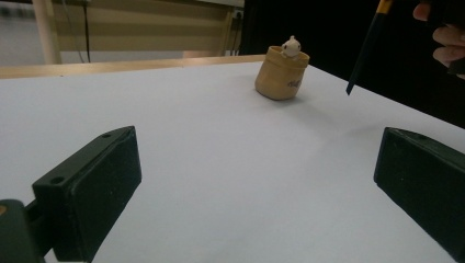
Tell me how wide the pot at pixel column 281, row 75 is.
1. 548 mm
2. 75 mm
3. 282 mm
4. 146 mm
2. 75 mm

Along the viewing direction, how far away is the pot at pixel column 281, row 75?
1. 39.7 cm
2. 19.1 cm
1. 39.7 cm

